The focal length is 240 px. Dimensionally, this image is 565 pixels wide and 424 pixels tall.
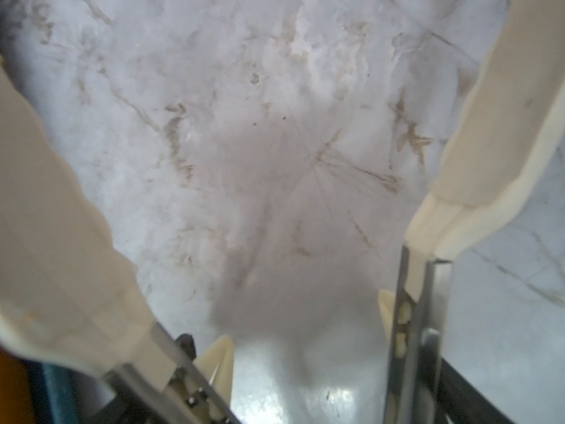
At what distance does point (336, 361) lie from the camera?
0.104 meters

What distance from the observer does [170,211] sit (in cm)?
11.4

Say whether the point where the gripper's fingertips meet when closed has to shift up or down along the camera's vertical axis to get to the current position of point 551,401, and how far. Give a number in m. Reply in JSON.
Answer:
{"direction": "down", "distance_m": 0.027}

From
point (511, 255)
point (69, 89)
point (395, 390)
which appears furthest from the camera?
point (69, 89)

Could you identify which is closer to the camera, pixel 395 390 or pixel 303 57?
pixel 395 390

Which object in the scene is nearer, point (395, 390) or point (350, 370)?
point (395, 390)

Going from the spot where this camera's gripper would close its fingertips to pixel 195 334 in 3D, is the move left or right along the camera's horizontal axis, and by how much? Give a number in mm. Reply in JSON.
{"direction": "left", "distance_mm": 45}

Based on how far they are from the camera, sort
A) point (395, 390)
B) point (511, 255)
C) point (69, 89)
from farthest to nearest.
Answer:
point (69, 89)
point (511, 255)
point (395, 390)

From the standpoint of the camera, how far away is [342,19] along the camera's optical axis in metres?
0.108

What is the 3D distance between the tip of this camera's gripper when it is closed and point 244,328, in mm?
26

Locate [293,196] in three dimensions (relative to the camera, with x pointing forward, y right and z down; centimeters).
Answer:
(10.8, 0.5, -0.6)

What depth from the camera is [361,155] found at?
0.346ft

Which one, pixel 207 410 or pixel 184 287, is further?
pixel 184 287

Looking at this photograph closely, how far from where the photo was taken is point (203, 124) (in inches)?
4.46

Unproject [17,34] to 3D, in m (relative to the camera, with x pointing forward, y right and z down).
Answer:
(0.123, -0.127, -0.080)

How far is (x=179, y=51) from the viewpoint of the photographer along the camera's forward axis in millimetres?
115

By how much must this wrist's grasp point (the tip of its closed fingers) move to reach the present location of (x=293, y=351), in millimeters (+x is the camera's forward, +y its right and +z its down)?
(12, -1, 8)

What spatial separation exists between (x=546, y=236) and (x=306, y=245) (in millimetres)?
106

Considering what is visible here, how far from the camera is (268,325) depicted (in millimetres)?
108

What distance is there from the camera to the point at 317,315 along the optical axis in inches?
4.16

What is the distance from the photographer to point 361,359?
0.103 meters

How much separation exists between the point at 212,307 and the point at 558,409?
0.515 feet

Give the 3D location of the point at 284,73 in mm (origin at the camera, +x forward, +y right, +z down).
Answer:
(110, 1, -60)

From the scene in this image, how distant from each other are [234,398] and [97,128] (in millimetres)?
132

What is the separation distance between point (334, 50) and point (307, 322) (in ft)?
0.383

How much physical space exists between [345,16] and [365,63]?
23 mm

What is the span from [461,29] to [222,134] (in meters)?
0.118
